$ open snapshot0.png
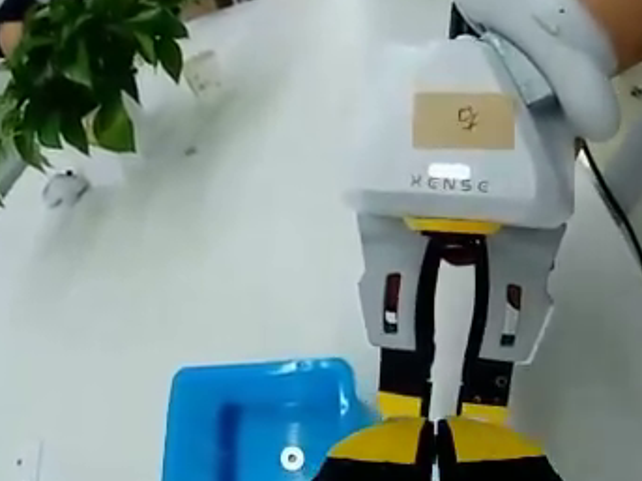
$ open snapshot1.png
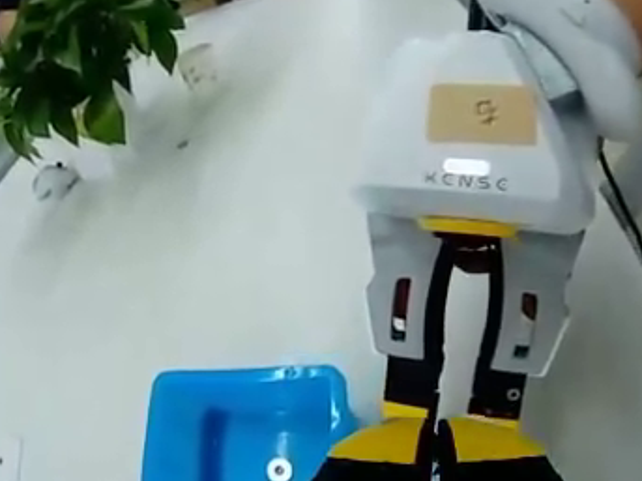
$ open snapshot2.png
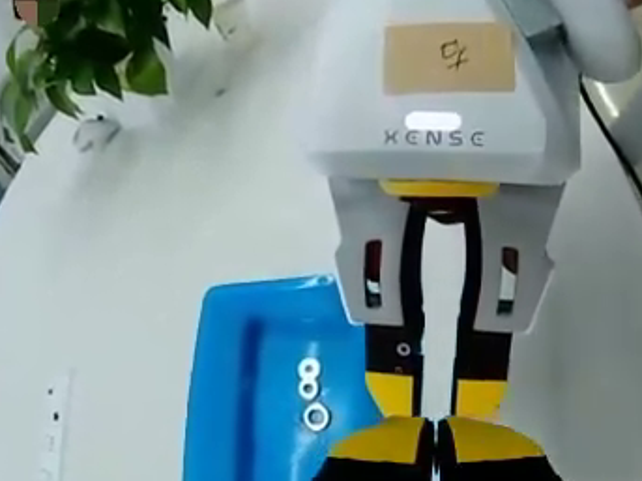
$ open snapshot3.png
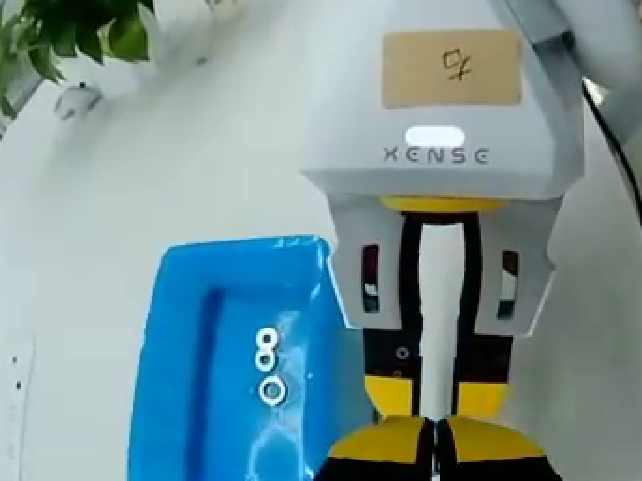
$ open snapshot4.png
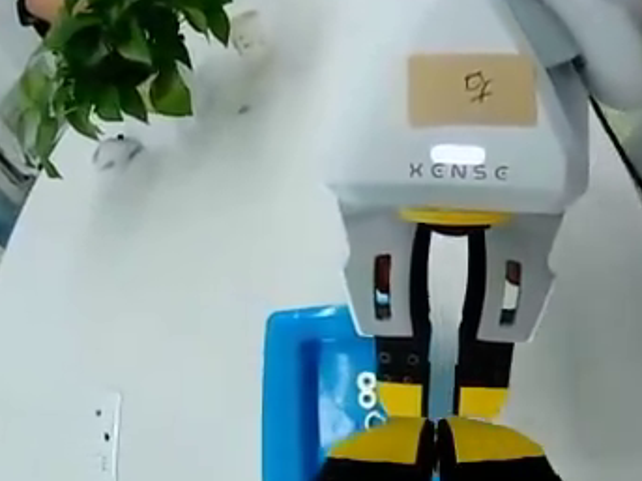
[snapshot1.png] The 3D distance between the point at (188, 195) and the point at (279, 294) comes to 20.0 centimeters.
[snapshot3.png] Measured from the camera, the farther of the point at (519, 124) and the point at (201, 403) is the point at (201, 403).
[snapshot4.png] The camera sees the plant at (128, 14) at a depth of 37.5 centimeters.
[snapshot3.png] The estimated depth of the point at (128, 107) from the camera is 52.4 centimeters.
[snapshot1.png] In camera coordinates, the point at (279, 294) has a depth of 30.8 centimeters.
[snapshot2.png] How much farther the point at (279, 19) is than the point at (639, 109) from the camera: 41.3 centimeters.
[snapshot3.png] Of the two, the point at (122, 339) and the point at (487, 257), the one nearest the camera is the point at (487, 257).
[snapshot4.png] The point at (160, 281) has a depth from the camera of 45.4 centimeters.
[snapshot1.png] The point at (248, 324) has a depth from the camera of 29.6 centimeters.
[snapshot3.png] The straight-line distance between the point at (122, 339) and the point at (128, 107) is 37.2 centimeters.
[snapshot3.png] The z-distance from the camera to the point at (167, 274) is 25.6 centimeters.
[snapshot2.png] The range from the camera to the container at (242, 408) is 27.2 centimeters.
